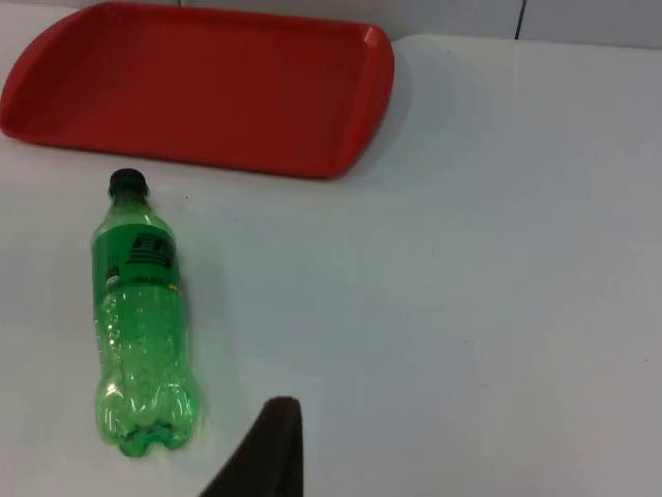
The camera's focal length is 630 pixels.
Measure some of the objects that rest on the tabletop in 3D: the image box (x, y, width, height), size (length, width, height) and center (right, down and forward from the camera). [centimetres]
green plastic bottle: [92, 169, 107, 288]; [23.2, 6.0, 5.8]; [-13.8, 3.2, 45.9] cm

